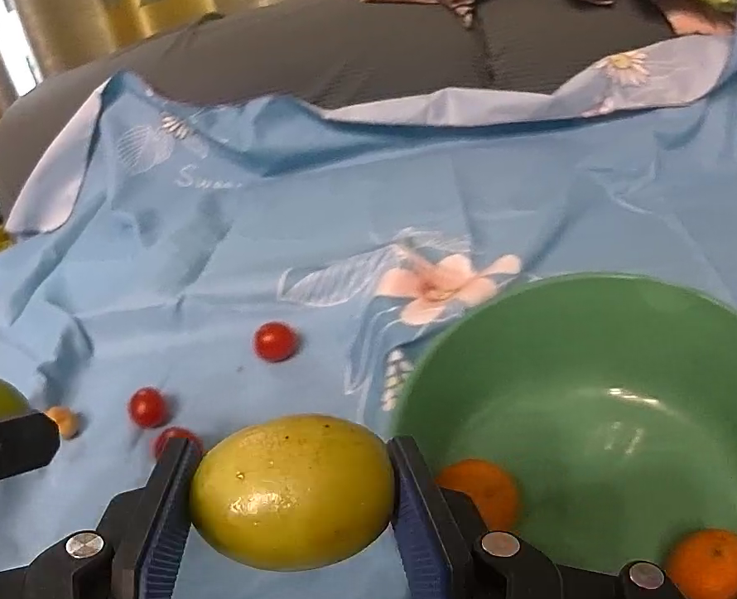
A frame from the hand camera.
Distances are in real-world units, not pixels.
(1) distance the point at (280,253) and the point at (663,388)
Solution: 33.2 centimetres
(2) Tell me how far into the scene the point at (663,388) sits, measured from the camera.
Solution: 25.5 centimetres
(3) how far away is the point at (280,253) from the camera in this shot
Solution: 45.4 centimetres
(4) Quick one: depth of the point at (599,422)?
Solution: 26.1 centimetres
